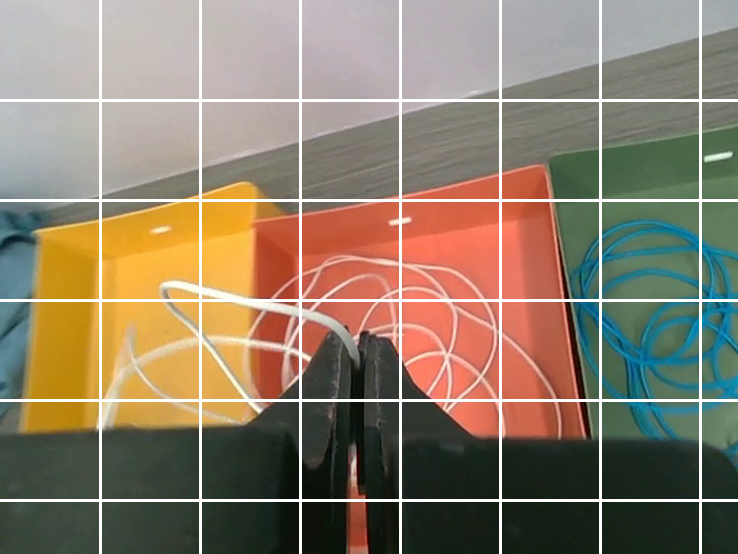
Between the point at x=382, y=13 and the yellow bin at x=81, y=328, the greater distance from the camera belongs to the yellow bin at x=81, y=328.
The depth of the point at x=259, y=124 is 0.43 m.
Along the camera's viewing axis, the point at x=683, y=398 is 0.32 m out.
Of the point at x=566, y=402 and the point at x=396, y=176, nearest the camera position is the point at x=566, y=402.
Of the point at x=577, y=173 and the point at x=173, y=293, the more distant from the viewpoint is the point at x=173, y=293.
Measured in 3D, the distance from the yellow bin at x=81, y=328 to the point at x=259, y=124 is 0.21 m.
